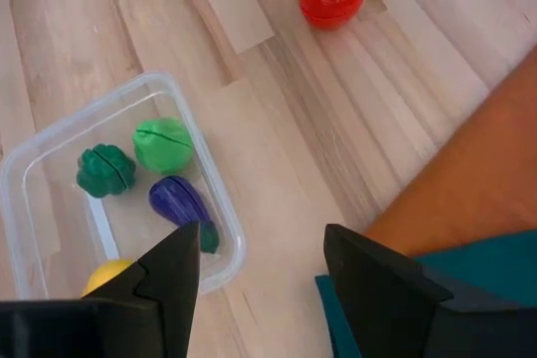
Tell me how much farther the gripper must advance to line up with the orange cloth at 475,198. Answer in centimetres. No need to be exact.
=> approximately 11 centimetres
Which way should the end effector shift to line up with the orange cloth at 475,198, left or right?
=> right
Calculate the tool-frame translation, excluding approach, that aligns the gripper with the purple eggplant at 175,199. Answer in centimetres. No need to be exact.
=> left by 5 centimetres, down by 5 centimetres
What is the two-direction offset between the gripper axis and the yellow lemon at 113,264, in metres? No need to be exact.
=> left by 0.10 metres, down by 0.09 metres
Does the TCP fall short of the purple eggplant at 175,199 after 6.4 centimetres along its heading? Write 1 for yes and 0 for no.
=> 1
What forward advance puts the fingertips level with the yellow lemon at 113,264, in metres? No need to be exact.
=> approximately 0.12 metres
